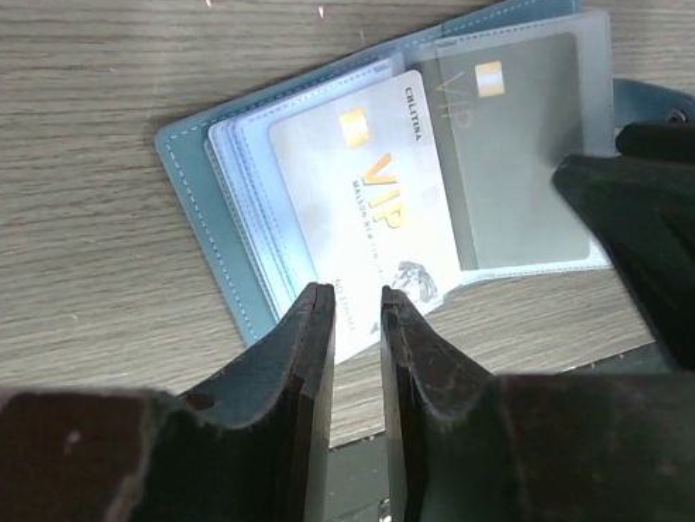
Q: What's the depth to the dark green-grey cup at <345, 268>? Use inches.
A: I can't spot any dark green-grey cup.
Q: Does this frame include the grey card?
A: Yes
